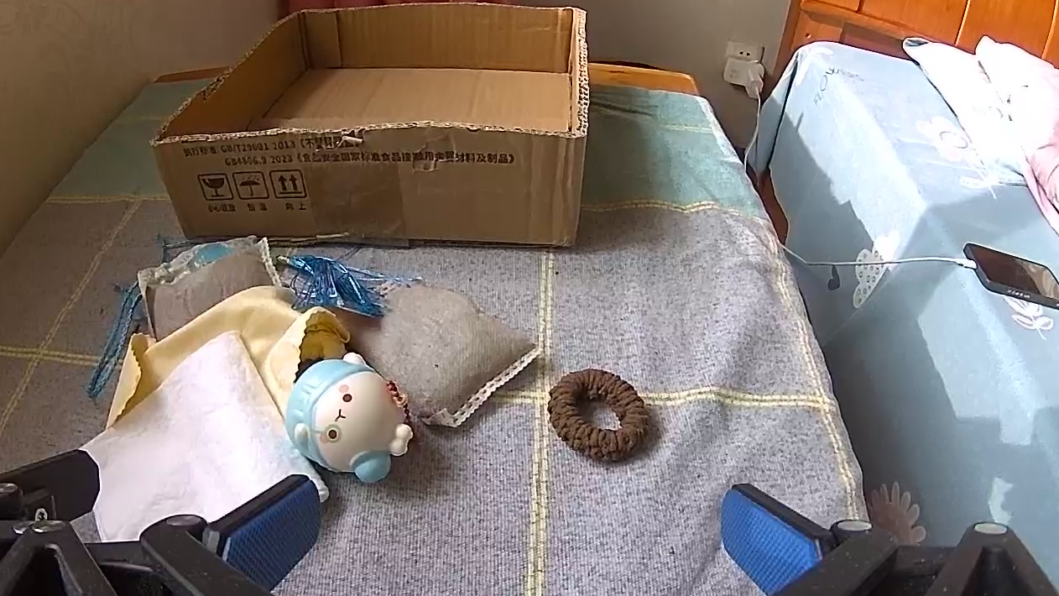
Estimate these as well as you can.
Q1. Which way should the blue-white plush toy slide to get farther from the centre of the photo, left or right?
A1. left

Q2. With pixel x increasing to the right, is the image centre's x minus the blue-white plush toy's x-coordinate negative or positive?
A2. positive

